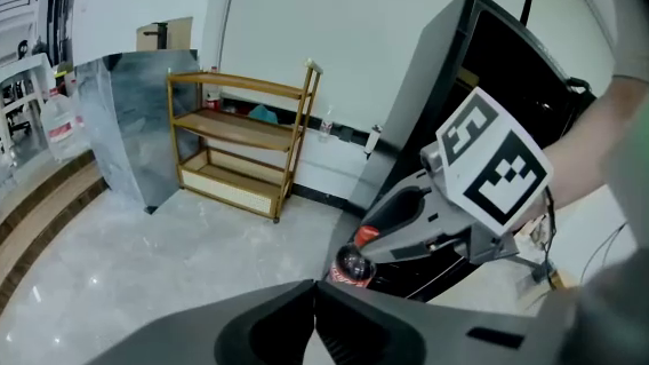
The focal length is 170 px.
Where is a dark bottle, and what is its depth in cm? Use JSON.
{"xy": [351, 268], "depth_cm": 19.5}
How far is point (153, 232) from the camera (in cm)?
71.2
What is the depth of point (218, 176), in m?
1.095
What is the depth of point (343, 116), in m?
1.021
